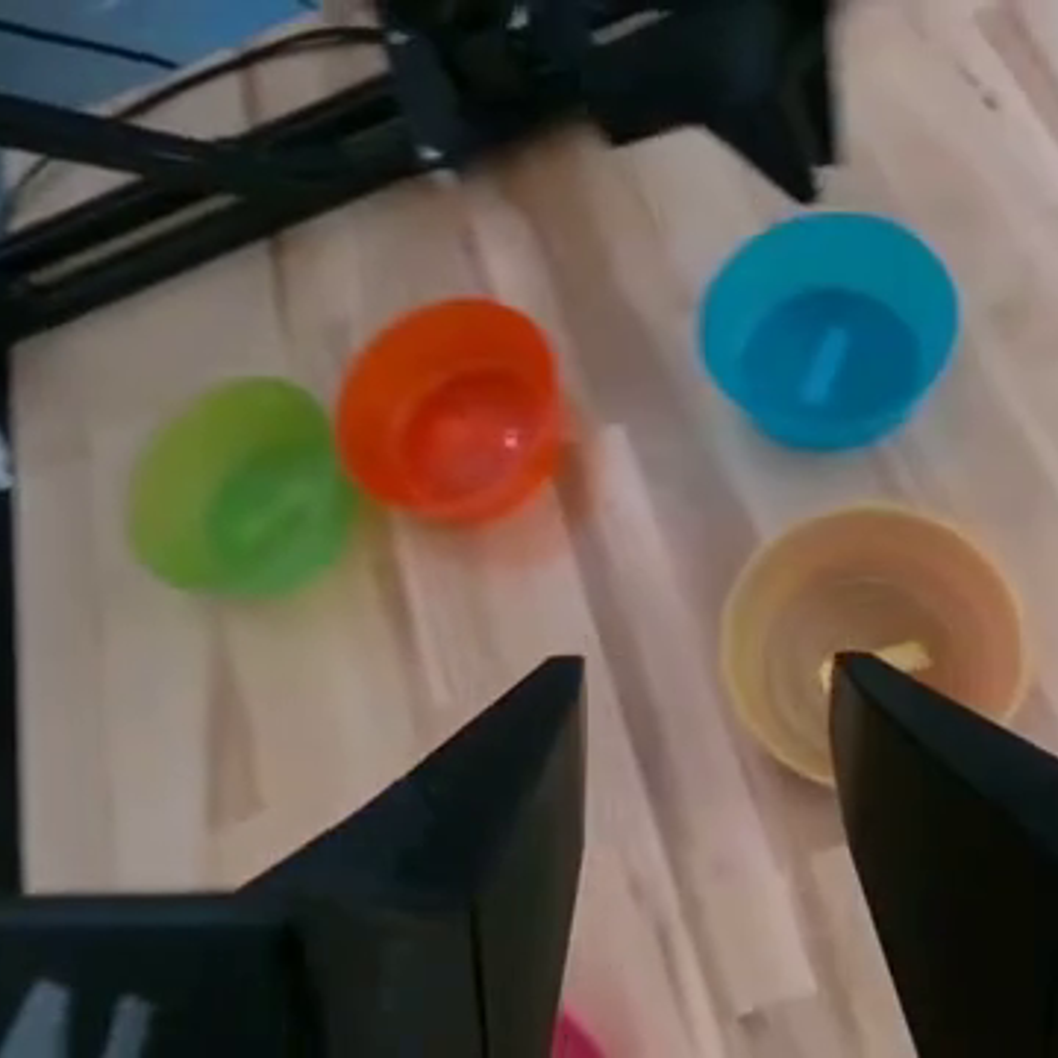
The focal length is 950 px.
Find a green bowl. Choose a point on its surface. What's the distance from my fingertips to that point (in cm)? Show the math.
Where the fingertips would meet: pixel (719, 693), depth ≈ 10.9 cm
Green bowl: pixel (242, 498), depth ≈ 52.8 cm
Forward = object depth − fingertip depth = 52.8 − 10.9 = 41.9 cm
Right of the fingertips ≈ -22.5 cm
Down from the fingertips ≈ -3.7 cm
Straight-line distance = √(forward² + right² + down²) = √(41.9² + (-22.5)² + (-3.7)²) = 47.7 cm
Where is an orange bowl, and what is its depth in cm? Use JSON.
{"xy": [451, 407], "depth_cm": 52.0}
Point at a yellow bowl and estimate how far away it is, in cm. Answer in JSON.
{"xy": [877, 583], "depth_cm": 43.0}
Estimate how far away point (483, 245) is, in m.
0.56
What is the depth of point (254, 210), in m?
0.59
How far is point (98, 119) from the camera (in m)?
0.52
